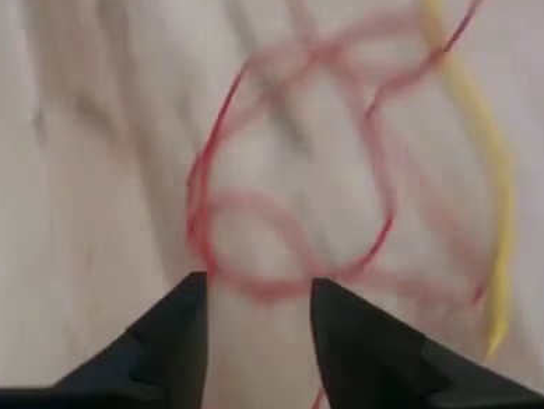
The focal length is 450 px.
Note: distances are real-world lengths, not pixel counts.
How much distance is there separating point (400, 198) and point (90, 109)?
0.146 metres

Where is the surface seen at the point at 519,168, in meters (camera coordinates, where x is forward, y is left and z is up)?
(0.199, -0.101, 0.014)

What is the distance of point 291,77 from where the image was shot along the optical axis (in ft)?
0.686

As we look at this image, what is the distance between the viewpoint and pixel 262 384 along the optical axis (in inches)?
7.18

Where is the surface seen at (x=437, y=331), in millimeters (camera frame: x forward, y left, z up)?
(186, -65, -50)

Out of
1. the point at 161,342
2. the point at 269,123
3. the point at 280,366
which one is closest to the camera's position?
the point at 161,342

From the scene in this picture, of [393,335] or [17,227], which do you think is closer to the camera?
[393,335]

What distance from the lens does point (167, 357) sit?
64 millimetres

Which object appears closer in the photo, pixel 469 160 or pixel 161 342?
pixel 161 342

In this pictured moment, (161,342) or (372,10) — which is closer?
(161,342)

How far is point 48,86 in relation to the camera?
0.690 feet

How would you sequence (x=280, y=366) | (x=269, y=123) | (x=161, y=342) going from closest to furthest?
(x=161, y=342), (x=280, y=366), (x=269, y=123)

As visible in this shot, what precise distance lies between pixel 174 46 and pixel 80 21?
0.051m

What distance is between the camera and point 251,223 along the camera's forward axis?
0.196m

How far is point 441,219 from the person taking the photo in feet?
0.641

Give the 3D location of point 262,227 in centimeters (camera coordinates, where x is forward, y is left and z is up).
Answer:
(19.5, 0.5, -1.0)

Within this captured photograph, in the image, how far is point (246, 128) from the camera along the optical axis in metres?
0.204

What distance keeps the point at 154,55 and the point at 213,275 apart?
0.108 metres

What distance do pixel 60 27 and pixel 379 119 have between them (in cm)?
16.0

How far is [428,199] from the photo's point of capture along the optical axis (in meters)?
0.197

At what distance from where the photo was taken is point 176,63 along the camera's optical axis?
0.694 feet

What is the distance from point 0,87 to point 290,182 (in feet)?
0.492
